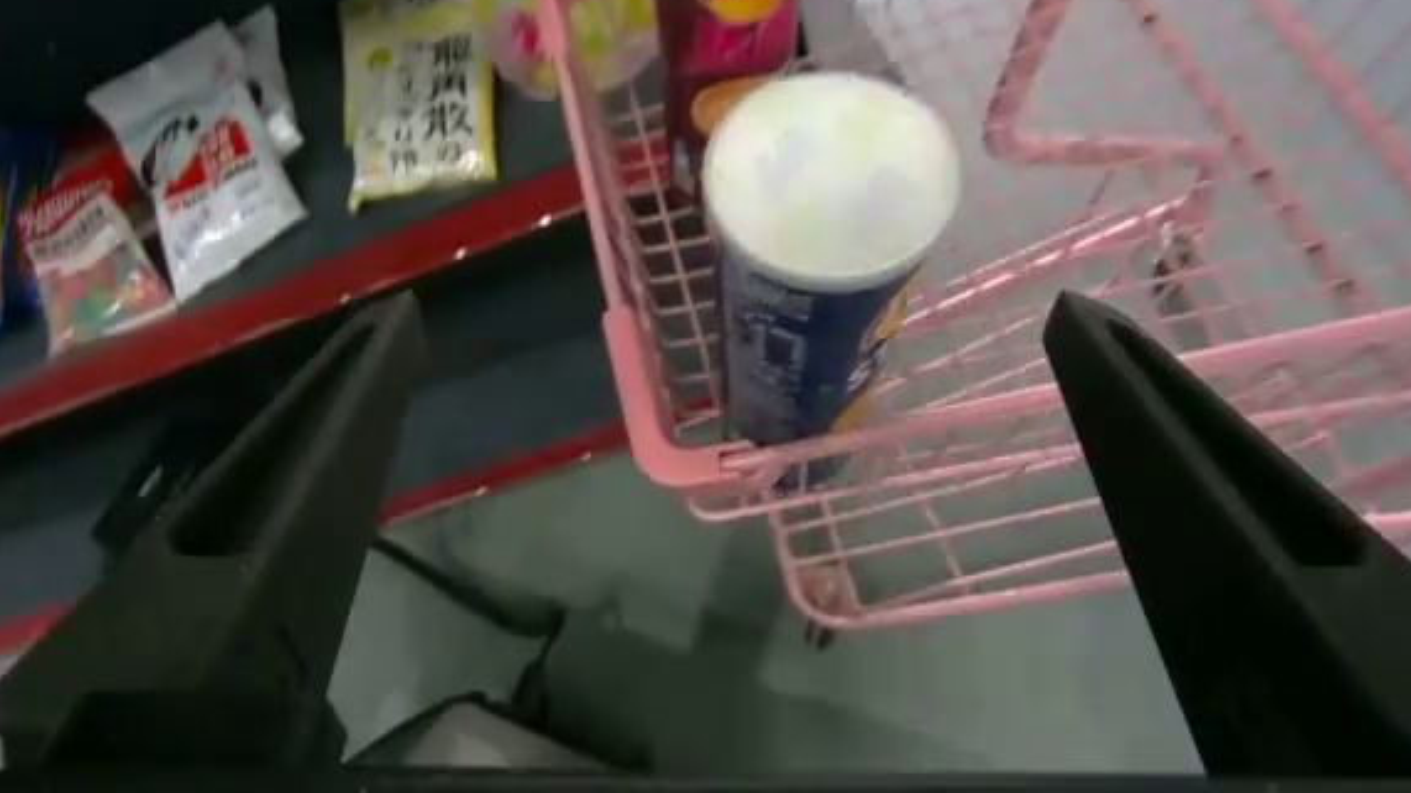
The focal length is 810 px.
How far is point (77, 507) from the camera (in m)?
1.14
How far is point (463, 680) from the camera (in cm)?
105.1
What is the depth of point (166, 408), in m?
1.14
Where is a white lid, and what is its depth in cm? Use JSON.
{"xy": [831, 166], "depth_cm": 20.3}
